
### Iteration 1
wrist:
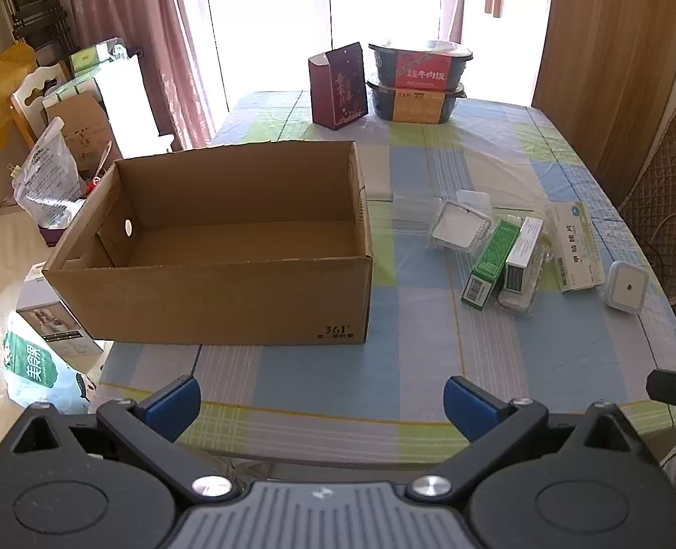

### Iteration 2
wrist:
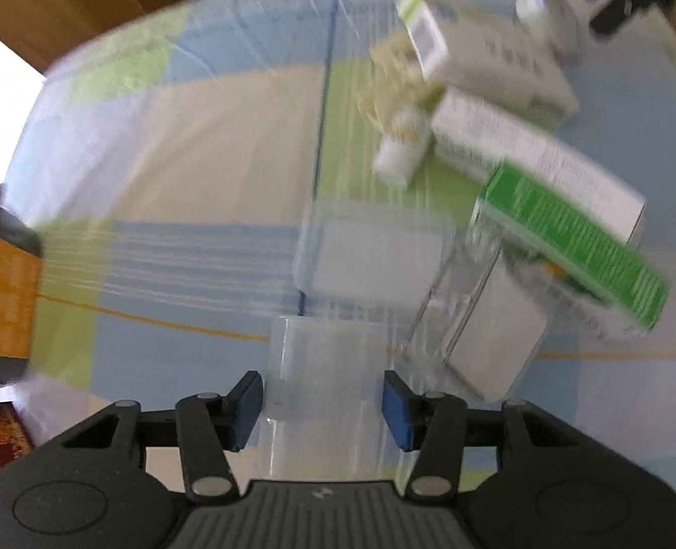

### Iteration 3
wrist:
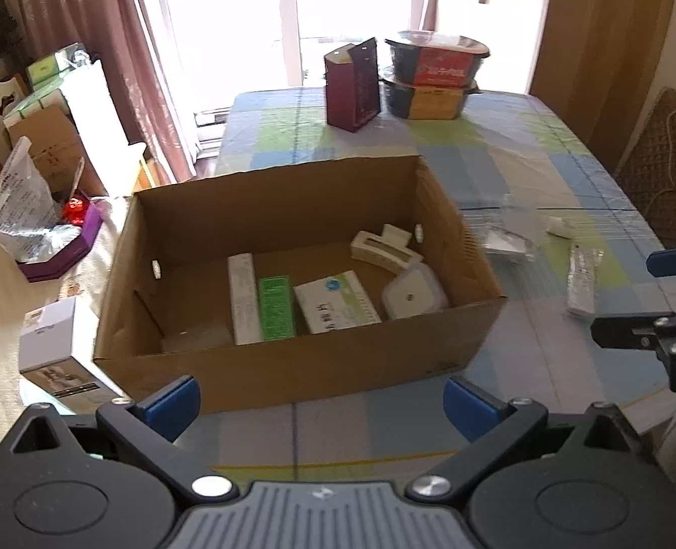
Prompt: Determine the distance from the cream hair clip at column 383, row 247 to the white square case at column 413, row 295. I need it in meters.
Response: 0.091

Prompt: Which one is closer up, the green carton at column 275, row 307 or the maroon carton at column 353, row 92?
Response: green carton

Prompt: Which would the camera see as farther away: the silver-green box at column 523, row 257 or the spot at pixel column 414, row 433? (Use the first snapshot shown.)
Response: silver-green box at column 523, row 257

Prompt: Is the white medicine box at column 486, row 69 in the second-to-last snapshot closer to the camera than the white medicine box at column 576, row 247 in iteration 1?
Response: Yes

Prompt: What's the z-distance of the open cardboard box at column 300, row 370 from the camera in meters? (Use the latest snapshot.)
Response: 0.293

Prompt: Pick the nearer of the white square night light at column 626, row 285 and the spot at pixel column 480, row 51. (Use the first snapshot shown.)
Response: white square night light at column 626, row 285

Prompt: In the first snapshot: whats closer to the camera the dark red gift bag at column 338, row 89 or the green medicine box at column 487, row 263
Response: green medicine box

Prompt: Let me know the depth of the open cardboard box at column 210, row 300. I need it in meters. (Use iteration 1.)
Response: 0.328

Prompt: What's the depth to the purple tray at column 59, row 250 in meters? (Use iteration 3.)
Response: 0.773

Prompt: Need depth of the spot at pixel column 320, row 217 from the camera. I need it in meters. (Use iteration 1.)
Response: 0.516

